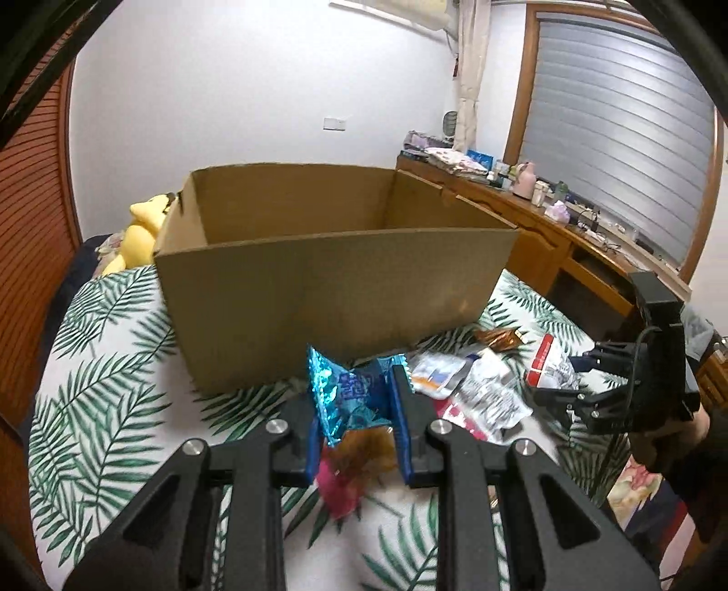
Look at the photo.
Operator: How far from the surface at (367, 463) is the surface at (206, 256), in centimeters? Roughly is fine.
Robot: roughly 14 centimeters
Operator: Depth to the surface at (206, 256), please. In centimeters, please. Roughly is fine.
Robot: The surface at (206, 256) sits about 12 centimeters away.
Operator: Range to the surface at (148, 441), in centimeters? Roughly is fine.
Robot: Depth: 14 centimeters.
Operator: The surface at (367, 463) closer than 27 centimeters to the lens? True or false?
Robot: true
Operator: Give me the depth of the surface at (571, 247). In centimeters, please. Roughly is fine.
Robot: Roughly 107 centimeters from the viewpoint.
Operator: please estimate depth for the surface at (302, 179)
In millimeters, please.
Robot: I'd estimate 348 millimeters.
